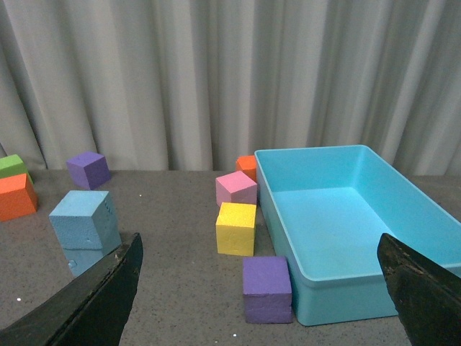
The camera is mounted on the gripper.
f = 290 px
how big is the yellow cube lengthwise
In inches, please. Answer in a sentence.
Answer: The true length of the yellow cube, not its pixel size, is 3.2 inches.
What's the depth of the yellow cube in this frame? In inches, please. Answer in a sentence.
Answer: The distance between the lens and the yellow cube is 17.3 inches.
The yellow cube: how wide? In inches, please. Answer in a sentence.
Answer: From the image, the width of the yellow cube is estimated at 2.3 inches.
